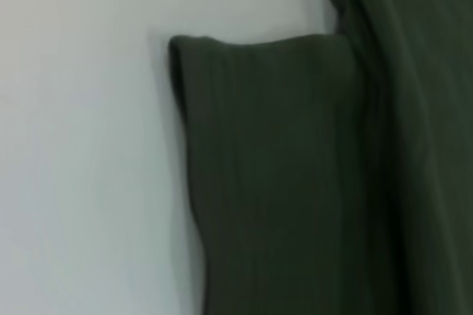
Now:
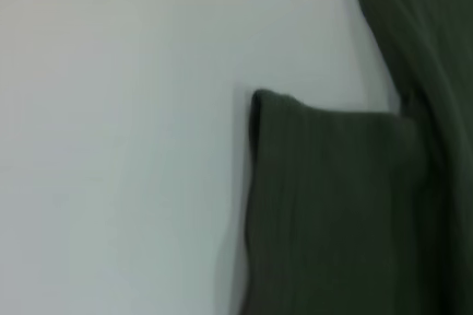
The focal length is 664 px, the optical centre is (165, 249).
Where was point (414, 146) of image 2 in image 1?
[351, 61]
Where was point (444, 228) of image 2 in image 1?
[384, 147]
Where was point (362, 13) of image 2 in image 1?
out of view
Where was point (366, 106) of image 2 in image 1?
[299, 20]
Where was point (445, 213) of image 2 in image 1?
[385, 132]
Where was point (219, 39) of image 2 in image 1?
out of view
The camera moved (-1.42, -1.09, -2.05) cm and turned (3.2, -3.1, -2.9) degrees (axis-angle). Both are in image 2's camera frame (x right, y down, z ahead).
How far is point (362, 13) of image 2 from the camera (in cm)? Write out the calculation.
In image 1: out of view, so can't triangulate
Estimated depth ≈ 30.2 cm
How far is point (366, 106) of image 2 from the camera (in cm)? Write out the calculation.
In image 1: (299, 20)
Lens distortion: small
Corrected for the turn = (299, 20) rotated by (-3.2, 3.1, 2.9) degrees = (345, 66)
Shift in y = 66 - 106 = -40 px
Pixels from centre = 66 - 249 = -183 px
Depth = (focal length · move down - pixels from centre · move ahead) / shift = (664 · (-1.09) - (-183) · (-2.05)) / (-40) = (-723.76 - 375.15) / (-40) = -1098.91 / (-40) = 27.5 cm
